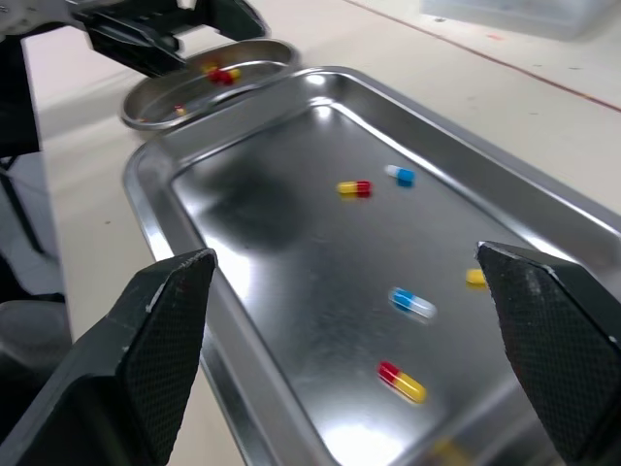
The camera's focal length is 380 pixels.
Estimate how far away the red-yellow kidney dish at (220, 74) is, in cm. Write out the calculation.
Physical size ≈ 17.7 cm
Edge pixels: (123, 120), (288, 43)
Apparent size = sqrt((288 - 123)^2 + (120 - 43)^2) = 182 px
Depth = focal length * physical size / apparent size = 380 * 17.7 / 182 = 37.0 cm
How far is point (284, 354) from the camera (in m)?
0.192
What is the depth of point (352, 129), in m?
0.310
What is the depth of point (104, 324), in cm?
6.4
